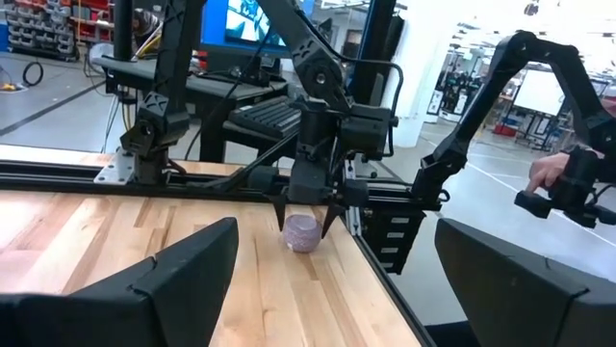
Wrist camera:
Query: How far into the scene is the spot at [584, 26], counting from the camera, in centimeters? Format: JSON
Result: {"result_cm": 416.5}
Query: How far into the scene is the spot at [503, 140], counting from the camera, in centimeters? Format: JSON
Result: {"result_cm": 523.5}
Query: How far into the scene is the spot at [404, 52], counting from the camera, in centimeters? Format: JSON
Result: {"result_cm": 365.7}
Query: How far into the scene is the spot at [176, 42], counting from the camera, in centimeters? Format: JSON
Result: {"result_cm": 46.7}
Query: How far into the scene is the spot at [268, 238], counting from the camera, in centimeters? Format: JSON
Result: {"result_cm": 51.2}
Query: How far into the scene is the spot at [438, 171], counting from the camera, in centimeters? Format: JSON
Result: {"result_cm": 69.7}
